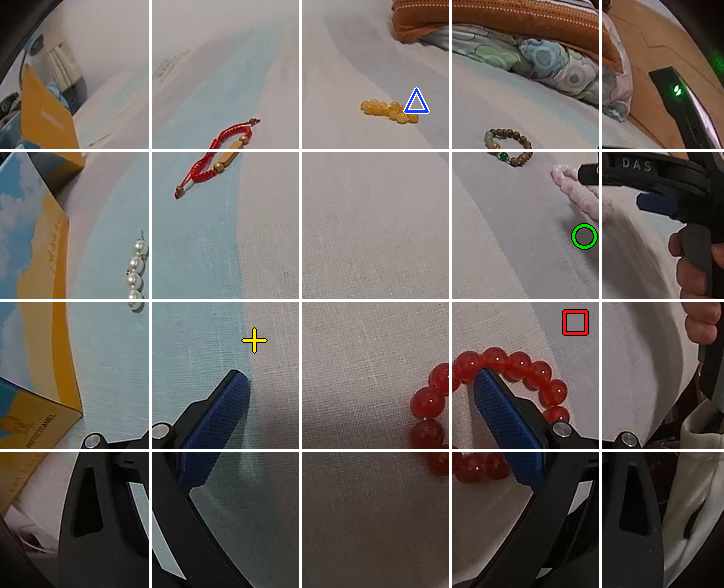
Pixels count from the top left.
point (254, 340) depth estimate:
0.120 m.
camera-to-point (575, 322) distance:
0.130 m.
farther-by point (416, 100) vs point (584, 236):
0.093 m.
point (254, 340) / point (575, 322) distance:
0.176 m.
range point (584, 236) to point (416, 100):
0.229 m.
